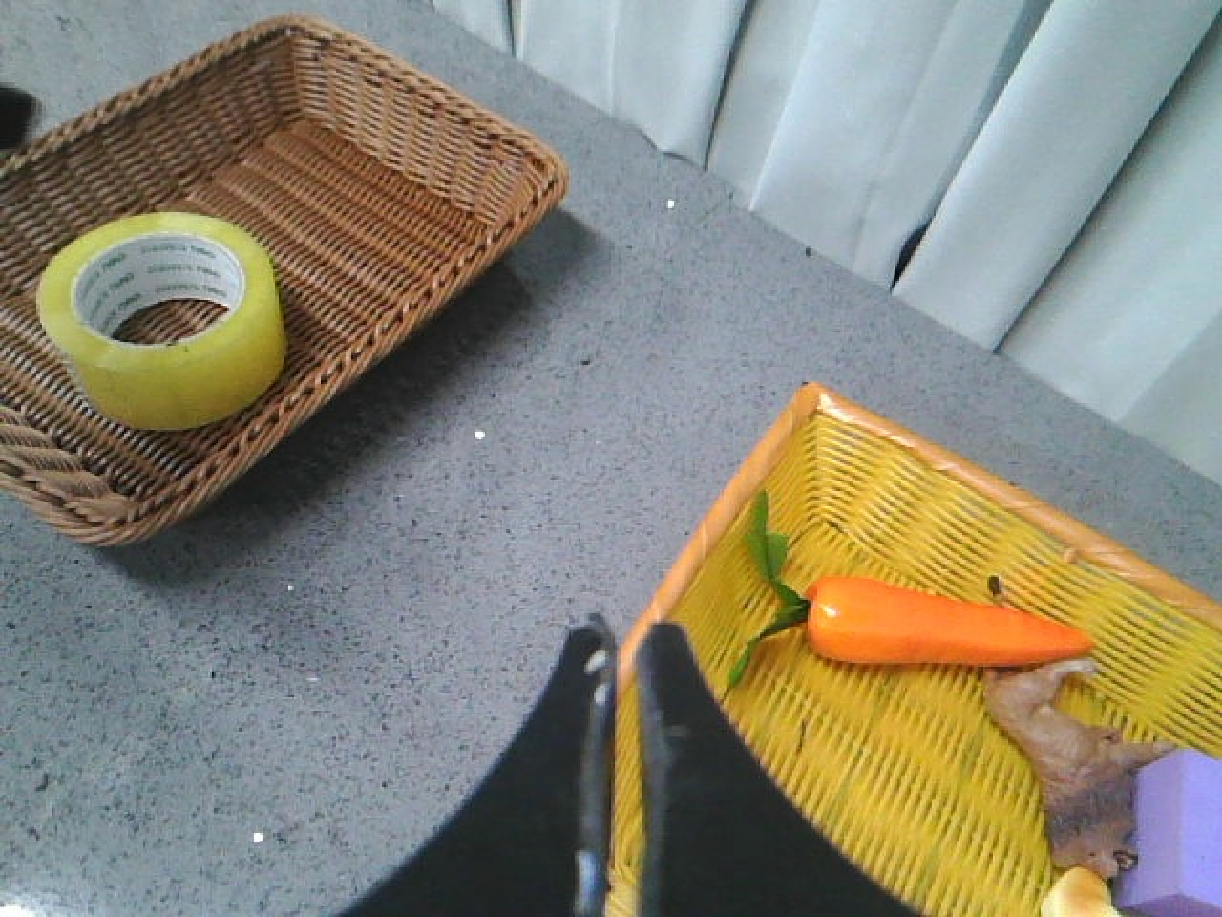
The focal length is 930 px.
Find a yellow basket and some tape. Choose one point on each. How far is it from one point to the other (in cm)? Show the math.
Yellow basket: pixel (892, 759), depth ≈ 43.8 cm
Tape: pixel (138, 262), depth ≈ 49.7 cm
Gap across the image ≈ 45.1 cm
Depth gap = 49.7 - 43.8 = 5.9 cm
Straight-line distance = √(gap across the image² + depth gap²) = √(45.1² + 5.9²) = 45.5 cm
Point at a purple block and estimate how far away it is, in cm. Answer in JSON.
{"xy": [1173, 879], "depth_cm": 37.3}
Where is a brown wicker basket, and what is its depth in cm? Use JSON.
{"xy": [384, 190], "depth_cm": 60.7}
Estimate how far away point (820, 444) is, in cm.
49.0
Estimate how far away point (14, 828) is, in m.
0.382
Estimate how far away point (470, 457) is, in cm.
51.5
